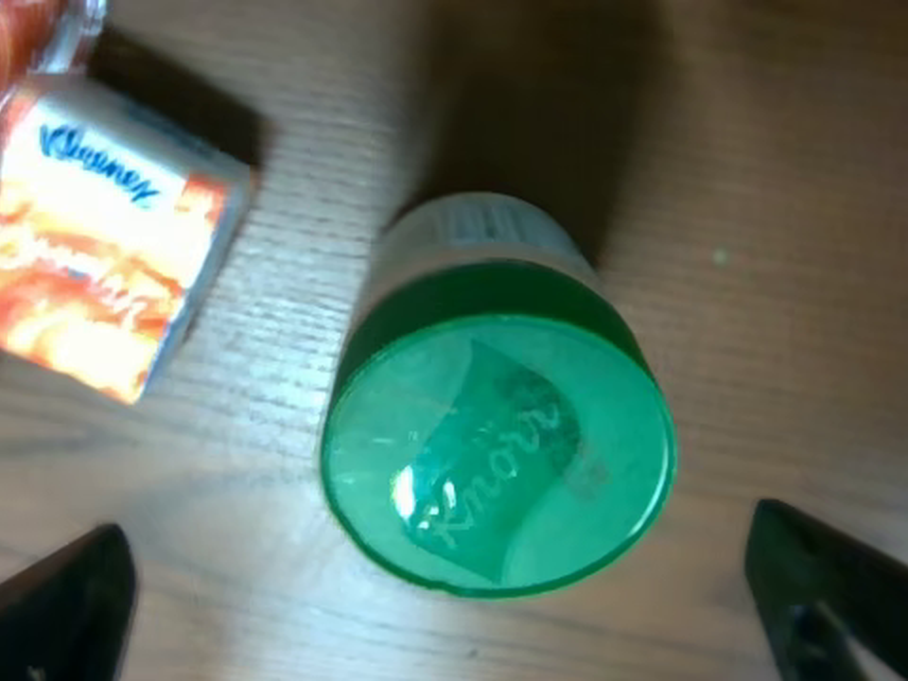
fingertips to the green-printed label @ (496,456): 2.0 cm
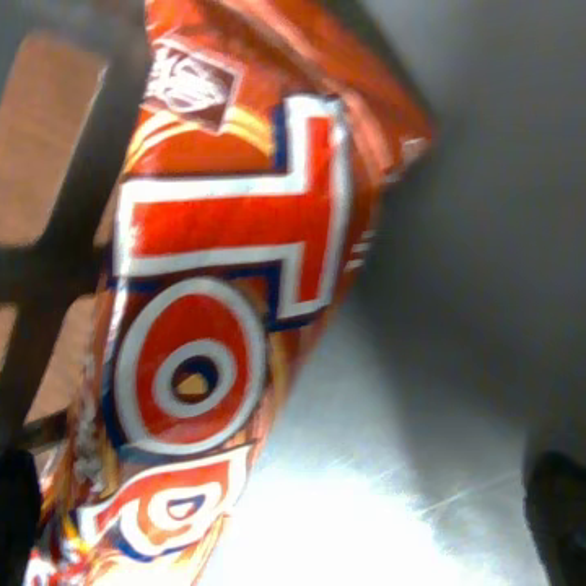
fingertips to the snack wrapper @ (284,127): 6.1 cm
